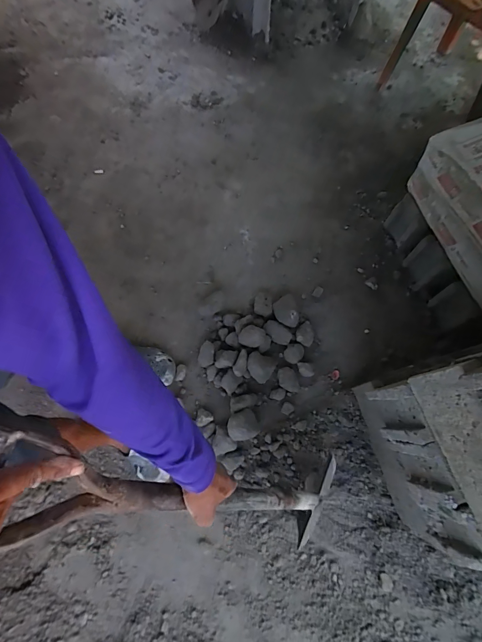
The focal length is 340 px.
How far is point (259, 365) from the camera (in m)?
1.086
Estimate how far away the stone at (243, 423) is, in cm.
102.6
